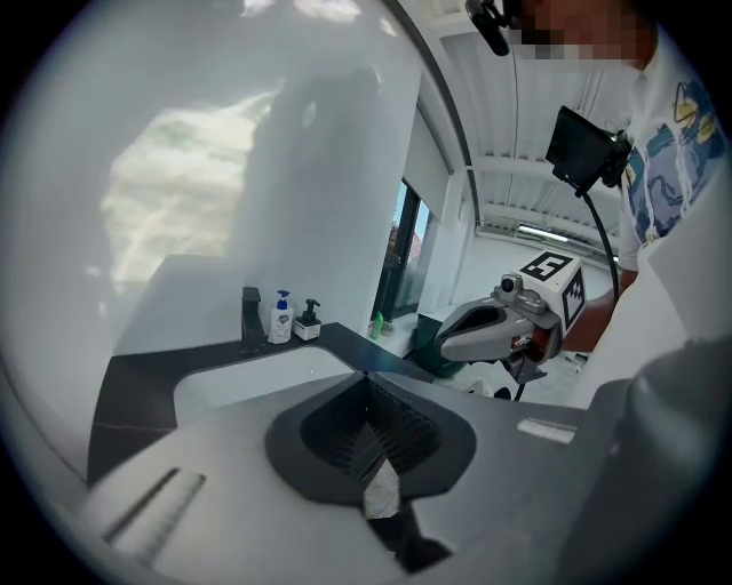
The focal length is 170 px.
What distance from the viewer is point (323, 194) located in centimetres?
52.9

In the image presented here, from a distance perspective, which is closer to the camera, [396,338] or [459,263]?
[396,338]

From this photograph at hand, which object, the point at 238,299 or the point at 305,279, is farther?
the point at 305,279

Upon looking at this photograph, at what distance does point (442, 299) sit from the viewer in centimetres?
262.0

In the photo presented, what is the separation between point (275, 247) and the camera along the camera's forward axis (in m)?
0.462

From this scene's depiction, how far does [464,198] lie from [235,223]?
10.577ft

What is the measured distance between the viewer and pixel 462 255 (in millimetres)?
3142

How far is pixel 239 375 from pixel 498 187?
3.676 m

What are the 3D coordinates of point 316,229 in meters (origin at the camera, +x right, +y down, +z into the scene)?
(-0.173, -0.215, 0.557)

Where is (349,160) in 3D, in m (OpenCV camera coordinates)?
(-0.066, -0.496, 0.557)

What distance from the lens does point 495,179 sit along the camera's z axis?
203.4cm

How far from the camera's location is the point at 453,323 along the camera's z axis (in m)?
0.199

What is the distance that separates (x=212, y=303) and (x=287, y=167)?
422mm

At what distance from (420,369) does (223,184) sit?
2.485 feet

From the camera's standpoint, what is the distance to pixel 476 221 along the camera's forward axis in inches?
140.11

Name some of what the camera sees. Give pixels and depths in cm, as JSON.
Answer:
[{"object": "white bottle", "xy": [280, 319], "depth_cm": 47.9}]

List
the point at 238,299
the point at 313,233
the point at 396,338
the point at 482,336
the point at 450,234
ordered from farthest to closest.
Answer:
the point at 450,234 > the point at 396,338 > the point at 313,233 > the point at 238,299 > the point at 482,336

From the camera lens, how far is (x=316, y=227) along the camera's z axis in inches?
21.86
